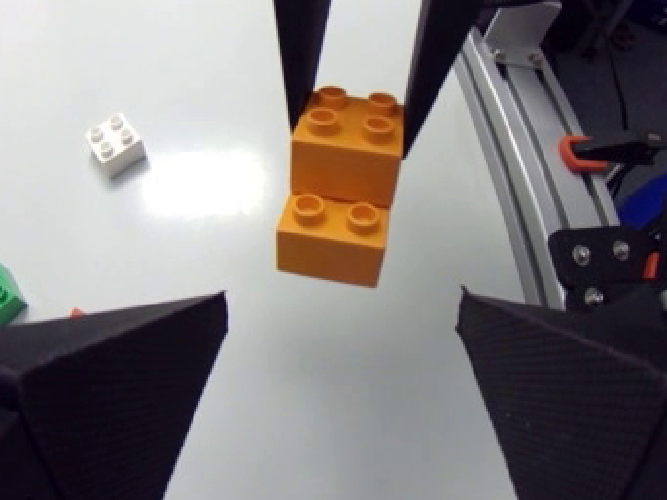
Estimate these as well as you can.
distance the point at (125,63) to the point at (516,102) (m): 0.318
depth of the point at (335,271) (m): 0.132
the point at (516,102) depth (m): 0.309
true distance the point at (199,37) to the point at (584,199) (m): 0.333
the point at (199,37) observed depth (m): 0.333
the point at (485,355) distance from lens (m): 0.102
